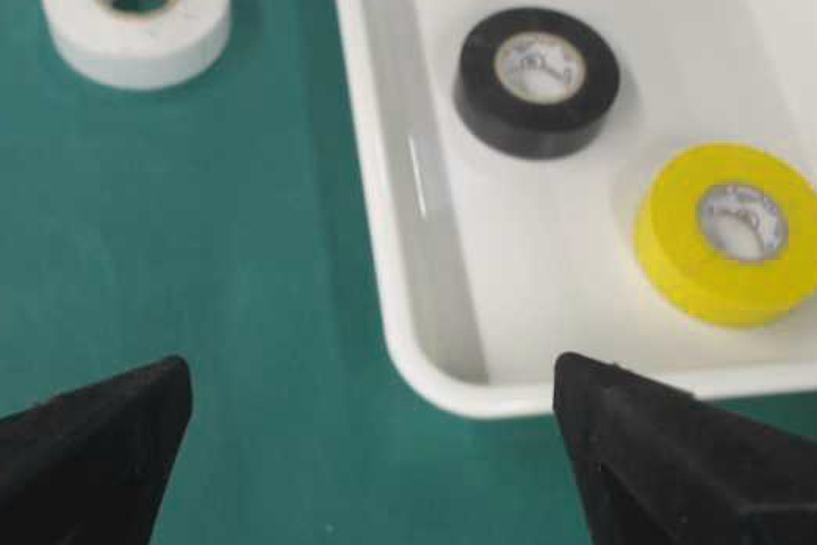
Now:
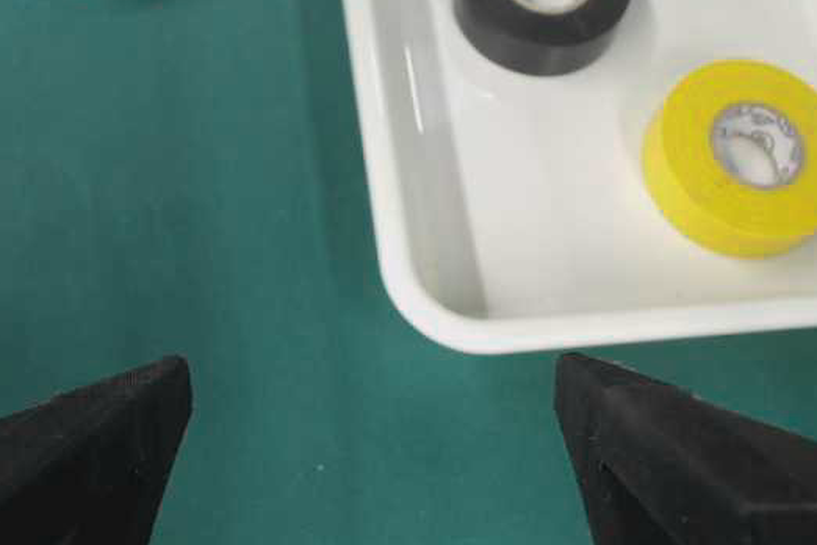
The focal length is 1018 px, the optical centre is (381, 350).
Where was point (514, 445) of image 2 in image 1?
[515, 506]
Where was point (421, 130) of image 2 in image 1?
[424, 213]
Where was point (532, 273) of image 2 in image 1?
[531, 343]
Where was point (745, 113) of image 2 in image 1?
[730, 192]
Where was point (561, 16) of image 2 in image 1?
[554, 105]
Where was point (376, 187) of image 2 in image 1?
[381, 260]
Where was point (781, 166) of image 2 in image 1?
[766, 241]
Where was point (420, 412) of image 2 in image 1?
[424, 475]
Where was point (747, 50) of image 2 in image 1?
[731, 135]
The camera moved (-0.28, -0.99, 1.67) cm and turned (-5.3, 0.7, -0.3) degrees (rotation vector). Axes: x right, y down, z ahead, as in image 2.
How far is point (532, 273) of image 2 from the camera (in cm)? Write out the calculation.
Match in image 1: (531, 343)
Lens distortion: small
Corrected for the turn = (531, 343) rotated by (5.3, -0.7, 0.3) degrees = (519, 249)
Disparity in y = 249 - 273 = -24 px
Pixels from centre = 249 - 350 = -101 px
Depth = (focal length * move down - pixels from centre * move ahead) / disparity = (1018 * (-0.99) - (-101) * 1.67) / (-24) = (-1007.82 - (-168.67)) / (-24) = -839.15 / (-24) = 35.0 cm
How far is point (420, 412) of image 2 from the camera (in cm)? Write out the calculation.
Match in image 1: (424, 475)
Lens distortion: small
Corrected for the turn = (424, 475) rotated by (5.3, -0.7, 0.3) degrees = (411, 380)
Disparity in y = 380 - 412 = -32 px
Pixels from centre = 380 - 350 = 30 px
Depth = (focal length * move down - pixels from centre * move ahead) / disparity = (1018 * (-0.99) - 30 * 1.67) / (-32) = (-1007.82 - 50.1) / (-32) = -1057.92 / (-32) = 33.1 cm
